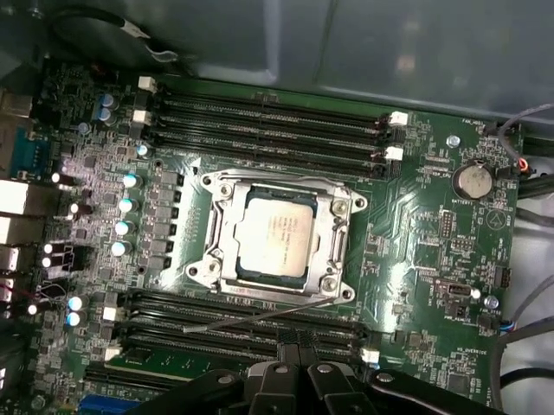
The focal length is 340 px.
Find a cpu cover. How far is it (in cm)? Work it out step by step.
Pixel: (333, 238)
Opposite edges: (261, 298), (278, 173)
Apparent span = √((278 - 261)² + (298 - 173)²) = 126 px
Real span ≈ 7.6 cm
Depth = focal length × real span / apparent span = 340 × 7.6 / 126 = 20.5 cm
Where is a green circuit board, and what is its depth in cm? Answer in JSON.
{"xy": [415, 259], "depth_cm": 20.8}
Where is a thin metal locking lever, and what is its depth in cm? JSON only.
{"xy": [260, 318], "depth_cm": 20.5}
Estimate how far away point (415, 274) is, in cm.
20.8
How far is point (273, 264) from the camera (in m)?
0.20
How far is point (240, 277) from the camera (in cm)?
20.6
